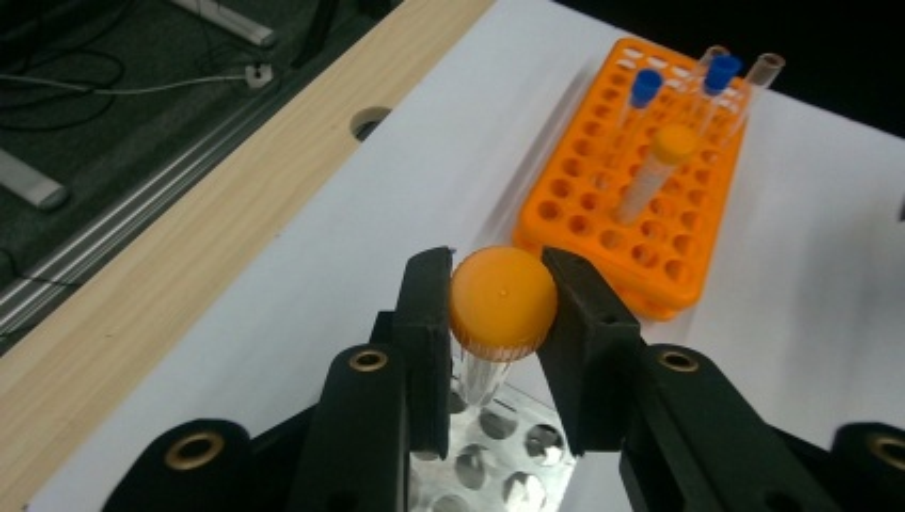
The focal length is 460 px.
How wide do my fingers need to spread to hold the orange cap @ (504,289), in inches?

The orange cap @ (504,289): about 0.8 inches.

